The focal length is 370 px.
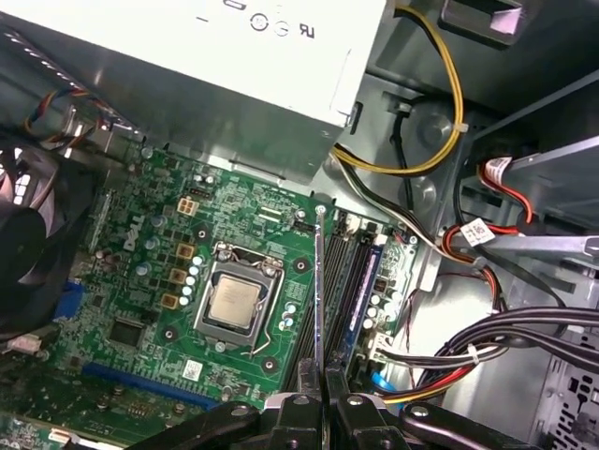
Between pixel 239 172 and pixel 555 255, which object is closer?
pixel 555 255

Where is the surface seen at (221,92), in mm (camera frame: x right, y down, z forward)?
(-28, -51, 137)

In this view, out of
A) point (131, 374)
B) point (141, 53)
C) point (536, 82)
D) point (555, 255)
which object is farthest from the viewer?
point (131, 374)

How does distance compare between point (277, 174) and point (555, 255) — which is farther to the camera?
point (277, 174)

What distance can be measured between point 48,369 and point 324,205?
0.215m

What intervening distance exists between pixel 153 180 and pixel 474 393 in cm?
30.1

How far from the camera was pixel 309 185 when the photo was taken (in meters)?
0.286

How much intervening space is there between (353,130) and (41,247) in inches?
8.64

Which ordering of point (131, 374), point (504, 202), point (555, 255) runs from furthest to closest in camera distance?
point (504, 202) > point (131, 374) > point (555, 255)

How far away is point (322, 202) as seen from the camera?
0.276m

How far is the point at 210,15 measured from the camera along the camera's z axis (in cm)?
13.1

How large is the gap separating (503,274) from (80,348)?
30.2 cm

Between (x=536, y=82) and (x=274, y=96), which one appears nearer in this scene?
(x=274, y=96)

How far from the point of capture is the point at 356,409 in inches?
4.11

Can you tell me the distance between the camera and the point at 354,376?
0.857ft

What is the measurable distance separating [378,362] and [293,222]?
11.4 centimetres

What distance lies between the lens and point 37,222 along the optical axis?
17.4 centimetres

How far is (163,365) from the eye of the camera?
10.43 inches

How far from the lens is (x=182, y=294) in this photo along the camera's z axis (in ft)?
0.876

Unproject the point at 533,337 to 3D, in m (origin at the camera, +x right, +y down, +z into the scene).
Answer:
(0.132, 0.060, 0.206)

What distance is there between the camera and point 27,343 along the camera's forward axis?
235 millimetres

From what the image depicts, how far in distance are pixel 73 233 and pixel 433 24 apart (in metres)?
0.237

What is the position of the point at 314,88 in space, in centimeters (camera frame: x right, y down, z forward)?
(0.6, -5.1, 13.2)
